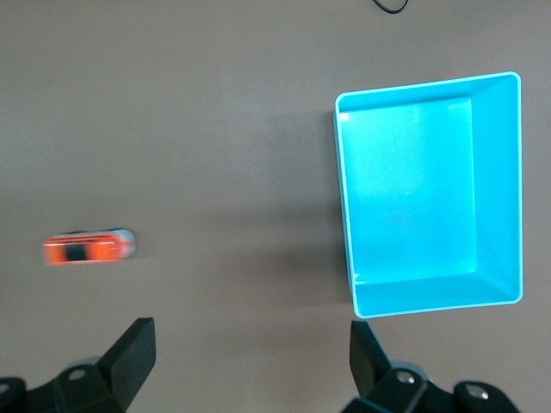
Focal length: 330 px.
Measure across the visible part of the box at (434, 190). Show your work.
Physical size ≈ 31.7 cm
Endpoints: (424, 83), (447, 309)
Size in the image = √((447 - 424)² + (309 - 83)²) = 227 px
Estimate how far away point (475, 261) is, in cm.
56.2
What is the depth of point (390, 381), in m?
0.103
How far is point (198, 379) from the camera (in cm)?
61.2
